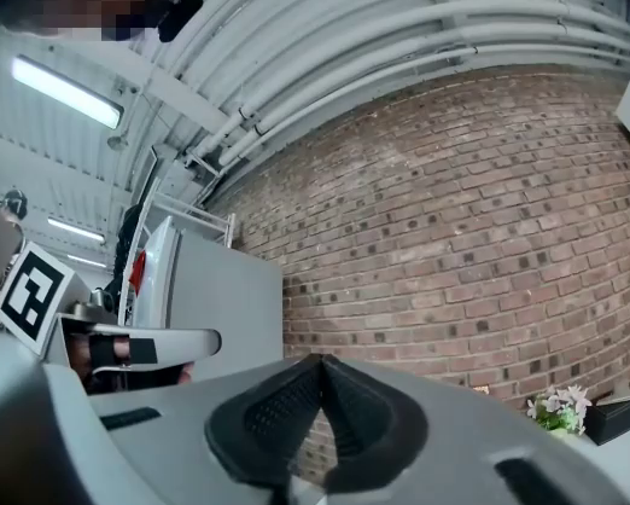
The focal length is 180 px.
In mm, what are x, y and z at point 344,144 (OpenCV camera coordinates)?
(174, -659, 1012)

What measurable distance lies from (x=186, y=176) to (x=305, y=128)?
1.261 meters

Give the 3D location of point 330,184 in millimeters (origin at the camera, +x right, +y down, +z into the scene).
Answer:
(82, -381, 980)

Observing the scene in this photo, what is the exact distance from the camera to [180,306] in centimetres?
45.4

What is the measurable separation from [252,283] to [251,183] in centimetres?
111.6

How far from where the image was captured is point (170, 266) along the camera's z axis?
1.498 feet

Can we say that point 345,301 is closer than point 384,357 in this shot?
No

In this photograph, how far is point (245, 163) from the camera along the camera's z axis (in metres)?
1.667

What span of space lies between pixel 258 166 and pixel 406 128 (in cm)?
123.4

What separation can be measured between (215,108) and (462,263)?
6.707 ft

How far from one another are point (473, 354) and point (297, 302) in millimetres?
764

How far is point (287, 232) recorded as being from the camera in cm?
105.5

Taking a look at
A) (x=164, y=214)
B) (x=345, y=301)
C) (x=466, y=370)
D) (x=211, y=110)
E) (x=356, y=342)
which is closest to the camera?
(x=466, y=370)

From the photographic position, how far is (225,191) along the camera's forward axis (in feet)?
5.934

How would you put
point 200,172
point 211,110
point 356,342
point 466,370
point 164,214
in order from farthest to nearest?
point 200,172 → point 211,110 → point 164,214 → point 356,342 → point 466,370

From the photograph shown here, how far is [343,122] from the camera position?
1.084 metres

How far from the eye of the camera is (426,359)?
0.504 meters

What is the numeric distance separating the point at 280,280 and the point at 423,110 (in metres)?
1.205

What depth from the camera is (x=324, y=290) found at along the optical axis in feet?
2.666

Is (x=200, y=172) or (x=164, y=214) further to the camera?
(x=200, y=172)

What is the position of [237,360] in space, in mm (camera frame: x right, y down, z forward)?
(-281, 380, 556)

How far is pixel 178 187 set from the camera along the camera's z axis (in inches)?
65.40

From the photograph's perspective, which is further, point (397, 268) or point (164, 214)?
point (164, 214)
